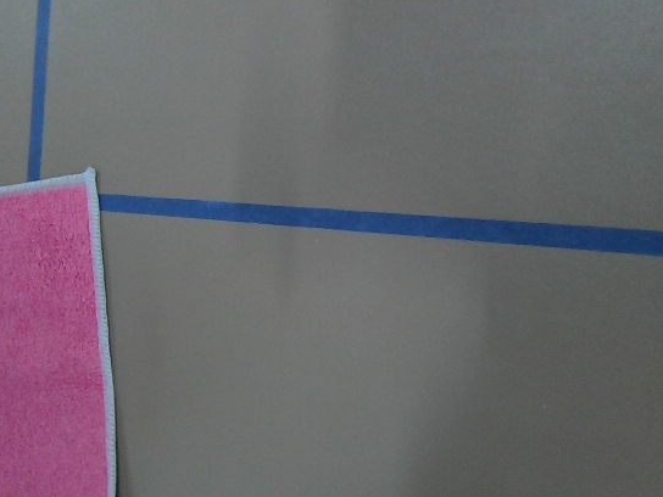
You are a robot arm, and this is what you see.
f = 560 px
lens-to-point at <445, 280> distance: 254 mm.
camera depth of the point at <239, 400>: 289 mm.
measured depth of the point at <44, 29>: 329 mm.
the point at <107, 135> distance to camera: 315 mm.
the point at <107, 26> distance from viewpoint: 314 mm.
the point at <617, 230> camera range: 231 mm.
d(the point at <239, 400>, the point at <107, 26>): 220 mm.
